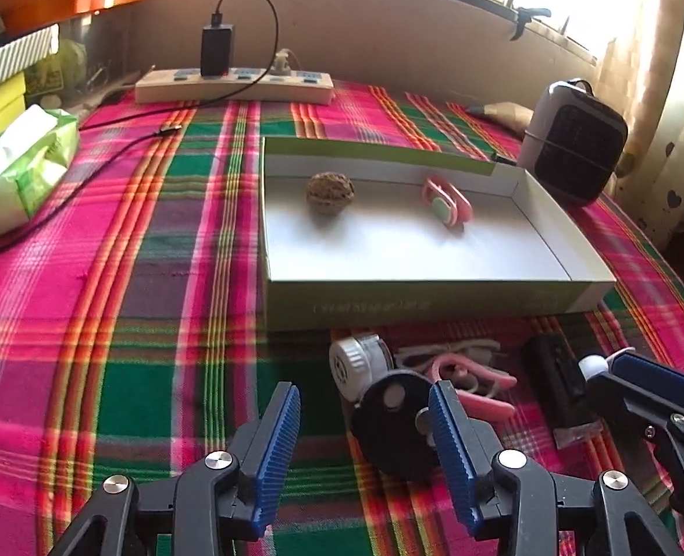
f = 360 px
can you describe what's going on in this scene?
a robot gripper is reaching over a surface covered in bright plaid cloth, with an open shallow box in the middle and a few small items in and around it. a power strip with a black plug sits at the back, and there's a dark grey device on the right near a curtain. daylight is coming in from a window at the top right.
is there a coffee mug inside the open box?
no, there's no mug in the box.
What's farther from the viewpoint: the walnut at pixel (330, 192) or pixel (517, 291)?
the walnut at pixel (330, 192)
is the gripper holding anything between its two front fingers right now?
nothing, the fingers are open
How far back is the pink clip at pixel (448, 201) relative to the plaid tablecloth at pixel (131, 369), as seen by the camera? No need to be exact.
116 millimeters
